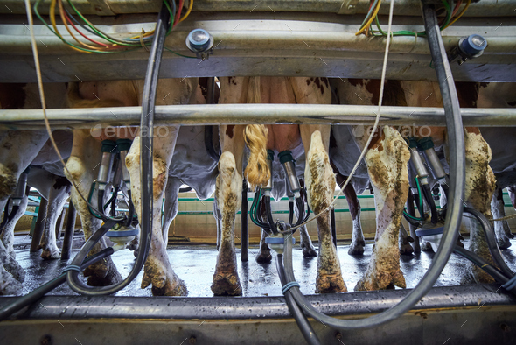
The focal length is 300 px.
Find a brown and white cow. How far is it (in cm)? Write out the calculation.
Location: (261, 170)
Edges: (240, 292), (273, 77)
Apparent size = sqrt((273 - 240)^2 + (292 - 77)^2) = 218 px
Real size ≈ 84.0 cm
Distance from the camera = focal length * real size / apparent size = 300 * 84.0 / 218 = 115.6 cm
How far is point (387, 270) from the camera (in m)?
0.994
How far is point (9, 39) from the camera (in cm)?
82.2
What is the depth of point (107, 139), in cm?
117.0
